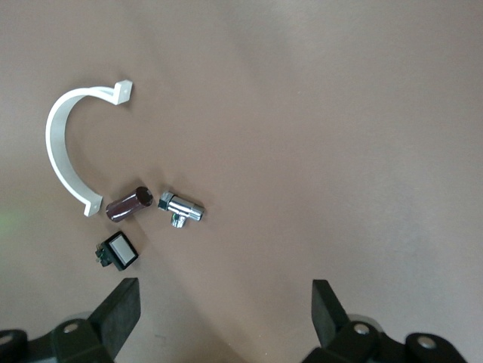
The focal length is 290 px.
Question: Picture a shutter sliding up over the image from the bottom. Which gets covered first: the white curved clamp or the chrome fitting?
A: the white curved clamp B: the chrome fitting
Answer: B

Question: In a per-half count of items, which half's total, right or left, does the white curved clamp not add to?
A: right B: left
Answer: A

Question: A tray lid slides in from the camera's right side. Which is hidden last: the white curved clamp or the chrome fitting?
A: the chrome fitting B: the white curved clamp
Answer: B

